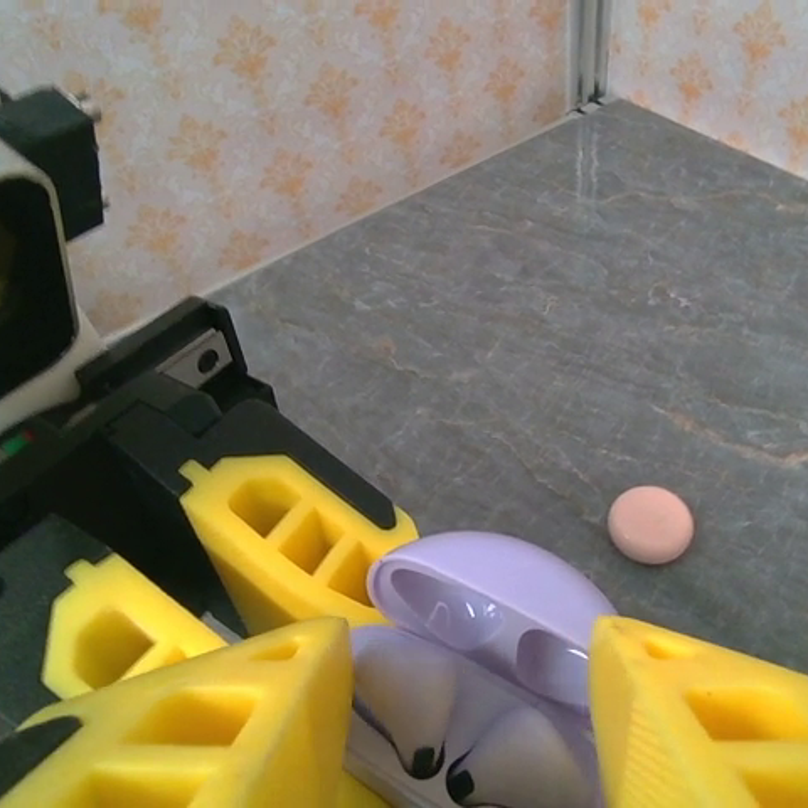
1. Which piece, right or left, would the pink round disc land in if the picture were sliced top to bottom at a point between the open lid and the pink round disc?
Right.
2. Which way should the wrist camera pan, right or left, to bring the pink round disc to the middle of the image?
Right.
